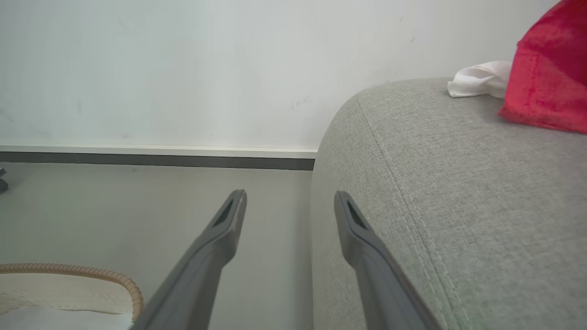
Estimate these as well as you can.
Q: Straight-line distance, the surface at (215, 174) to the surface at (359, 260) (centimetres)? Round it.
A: 61 centimetres
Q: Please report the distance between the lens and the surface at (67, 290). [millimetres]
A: 294 millimetres
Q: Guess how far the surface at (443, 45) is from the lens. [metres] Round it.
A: 0.44 metres
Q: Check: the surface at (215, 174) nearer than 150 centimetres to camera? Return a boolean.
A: true
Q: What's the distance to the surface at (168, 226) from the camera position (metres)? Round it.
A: 0.50 metres
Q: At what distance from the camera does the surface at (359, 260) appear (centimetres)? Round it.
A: 8 centimetres
